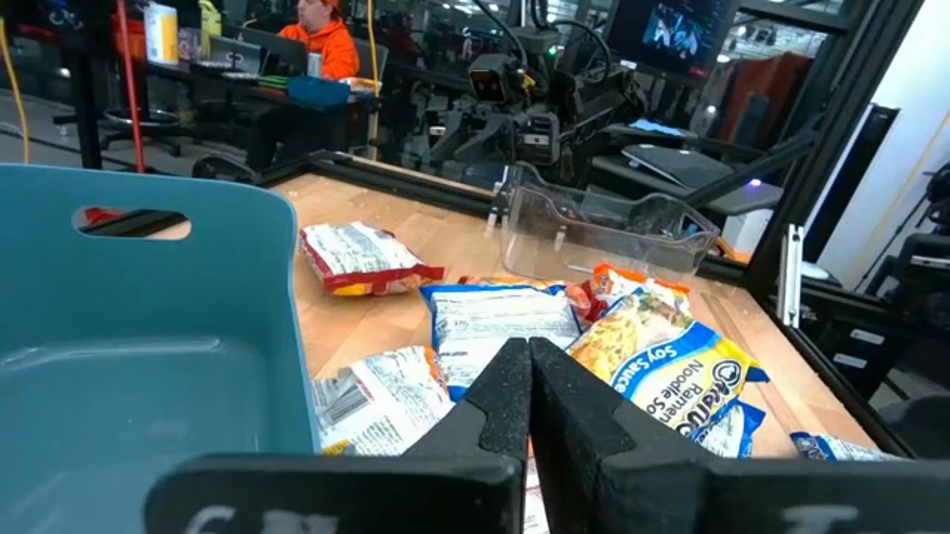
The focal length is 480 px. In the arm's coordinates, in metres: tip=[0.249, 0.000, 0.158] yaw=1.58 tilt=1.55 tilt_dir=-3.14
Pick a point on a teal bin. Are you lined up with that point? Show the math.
Teal bin: pixel (150, 341)
Spot straight below the gripper: below the picture
Error right in the picture ~ -0.206 m
Error up in the picture ~ 0.191 m
Picture right, in the arm's axes = (cos(yaw), sin(yaw)) = (cos(1.58), sin(1.58)) = (-0.009, 1.000)
Picture up, in the arm's axes = (-sin(yaw), cos(yaw)) = (-1.000, -0.009)
Move = error right * picture right + error up * picture up = -0.206 * (-0.009, 1.000) + 0.191 * (-1.000, -0.009) = (-0.189, -0.208) m
Goal = tip + move = (0.249, 0.000) + (-0.189, -0.208) = (0.060, -0.208) m
Length of the move = sqrt((-0.189)**2 + (-0.208)**2) = 0.281 m
Lined up (within 0.02 m)? 0.281 >= 0.02, so no
